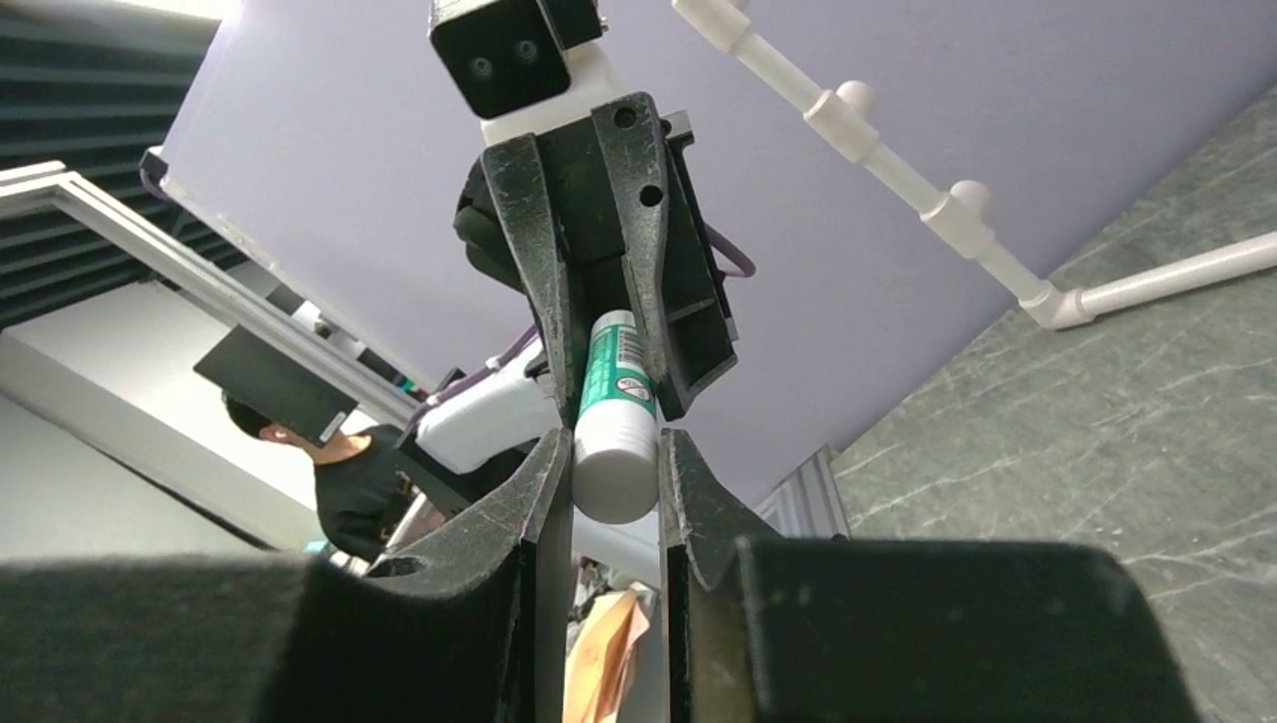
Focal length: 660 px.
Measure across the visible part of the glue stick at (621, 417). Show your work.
Real size ≈ 1.7 cm
Edge pixels: (579, 417), (654, 417)
Apparent size = 654 − 579 = 75 px
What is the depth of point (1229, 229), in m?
0.555
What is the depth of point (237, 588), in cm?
3.3
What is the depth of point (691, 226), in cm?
23.2
